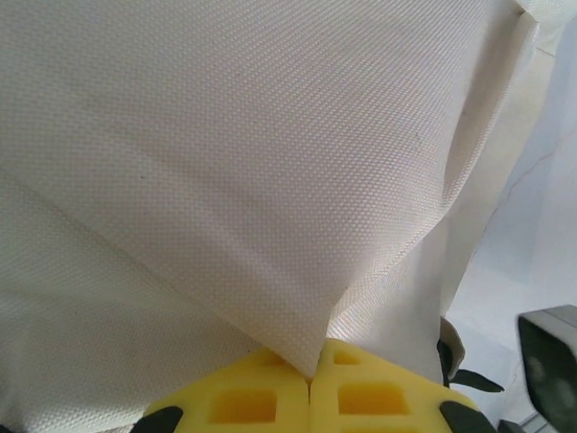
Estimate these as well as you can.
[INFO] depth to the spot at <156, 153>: 9 cm.
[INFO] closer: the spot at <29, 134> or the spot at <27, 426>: The spot at <29, 134>.
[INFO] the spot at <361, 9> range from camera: 11 cm.
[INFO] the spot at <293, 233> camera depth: 9 cm.
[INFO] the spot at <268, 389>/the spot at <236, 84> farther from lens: The spot at <236, 84>.
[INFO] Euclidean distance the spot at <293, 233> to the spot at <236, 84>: 4 cm.
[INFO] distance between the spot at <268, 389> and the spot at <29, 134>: 6 cm.
